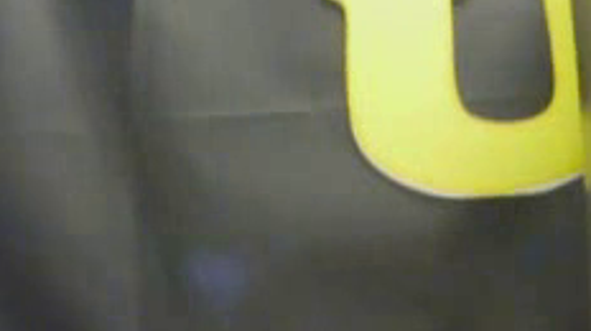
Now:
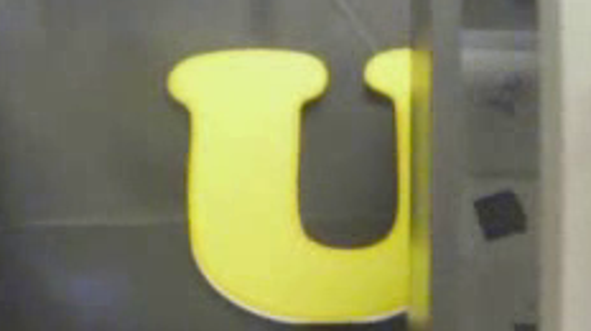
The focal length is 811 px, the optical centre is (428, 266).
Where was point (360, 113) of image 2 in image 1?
[508, 1]
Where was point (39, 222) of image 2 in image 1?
[195, 116]
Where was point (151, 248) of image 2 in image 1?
[309, 132]
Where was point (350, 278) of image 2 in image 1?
[516, 150]
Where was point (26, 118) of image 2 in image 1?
[179, 21]
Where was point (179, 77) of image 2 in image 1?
out of view
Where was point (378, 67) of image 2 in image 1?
out of view
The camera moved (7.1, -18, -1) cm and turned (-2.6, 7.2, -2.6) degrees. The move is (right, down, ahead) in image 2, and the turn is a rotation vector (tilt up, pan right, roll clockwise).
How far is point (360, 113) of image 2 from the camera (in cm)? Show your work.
Match in image 1: (508, 1)
Lens distortion: too large to triangulate
Depth by eye ≈ 84.5 cm
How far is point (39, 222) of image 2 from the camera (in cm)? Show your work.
Match in image 1: (195, 116)
Lens distortion: too large to triangulate
Depth by eye ≈ 79.3 cm
